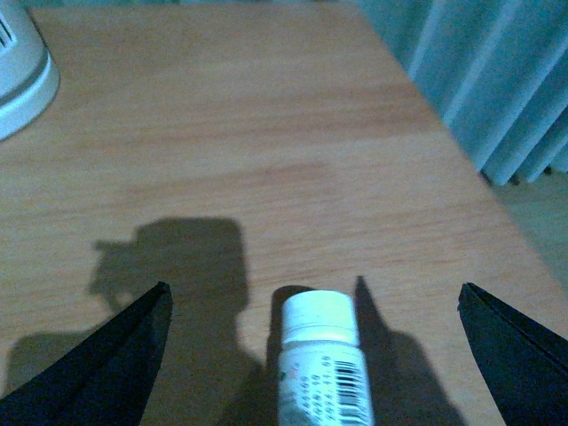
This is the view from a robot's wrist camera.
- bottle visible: Yes
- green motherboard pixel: Not found
